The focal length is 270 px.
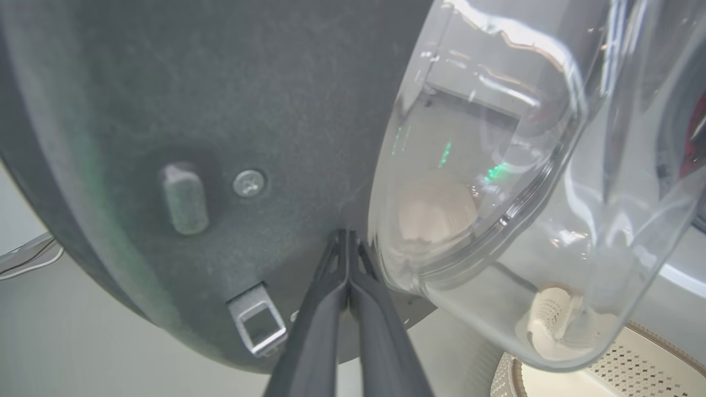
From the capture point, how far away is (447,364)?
1.472 ft

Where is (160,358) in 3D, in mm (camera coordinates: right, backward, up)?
(-308, -410, -235)

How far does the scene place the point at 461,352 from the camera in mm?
463

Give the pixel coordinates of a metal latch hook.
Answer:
(256,325)

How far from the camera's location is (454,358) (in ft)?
1.497

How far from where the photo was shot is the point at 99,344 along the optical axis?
1.307 ft

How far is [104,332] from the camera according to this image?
16.17 inches

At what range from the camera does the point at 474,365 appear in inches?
17.63

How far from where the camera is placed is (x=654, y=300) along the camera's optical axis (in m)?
0.384

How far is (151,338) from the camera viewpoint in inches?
16.62
